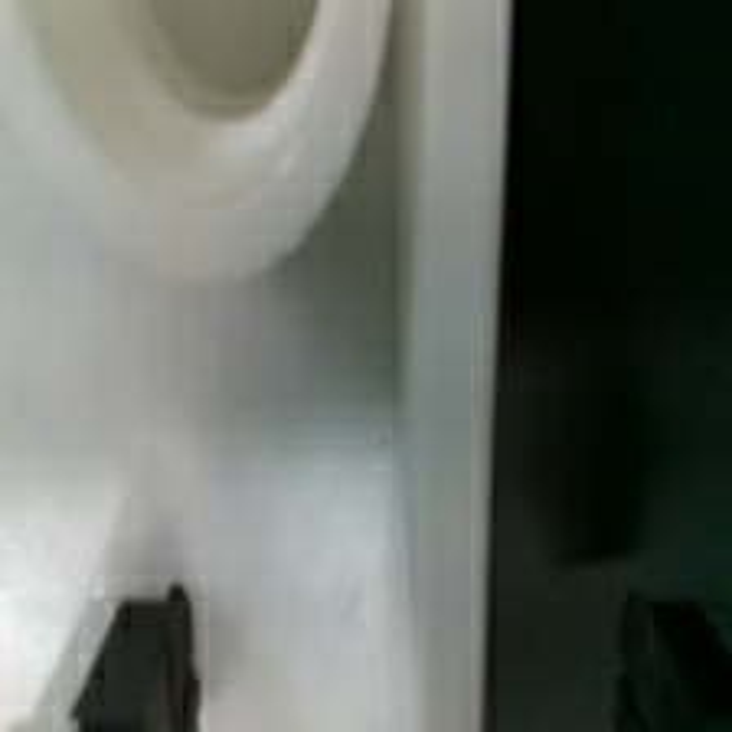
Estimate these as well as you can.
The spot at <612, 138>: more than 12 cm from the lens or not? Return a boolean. false
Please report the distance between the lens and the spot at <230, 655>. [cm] approximately 9.1 cm
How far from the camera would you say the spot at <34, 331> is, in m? approximately 0.075 m
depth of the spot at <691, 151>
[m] approximately 0.079 m
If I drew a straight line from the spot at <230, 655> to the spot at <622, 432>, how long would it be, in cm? approximately 7.1 cm
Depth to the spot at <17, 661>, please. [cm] approximately 8.7 cm
